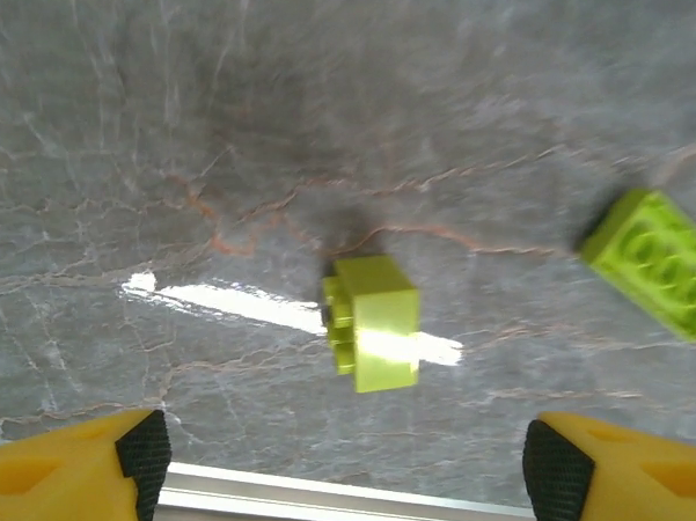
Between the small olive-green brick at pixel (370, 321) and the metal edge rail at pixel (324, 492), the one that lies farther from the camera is the metal edge rail.
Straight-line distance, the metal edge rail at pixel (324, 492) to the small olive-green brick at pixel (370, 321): 4 inches.
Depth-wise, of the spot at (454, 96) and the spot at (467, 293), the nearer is the spot at (454, 96).
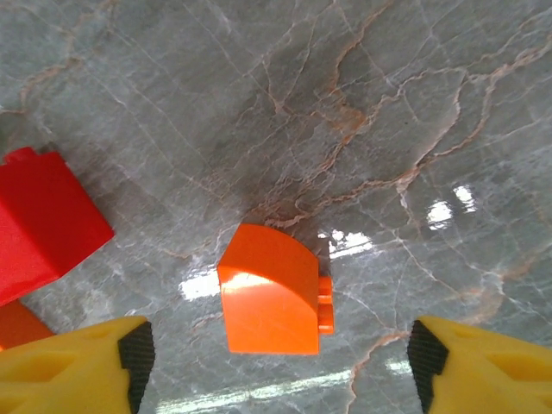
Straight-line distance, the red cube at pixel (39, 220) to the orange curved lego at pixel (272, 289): 3 inches.
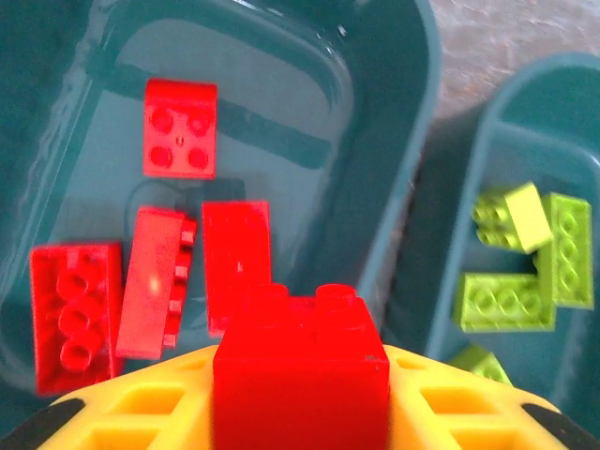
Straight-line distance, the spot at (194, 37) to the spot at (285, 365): 7 inches.
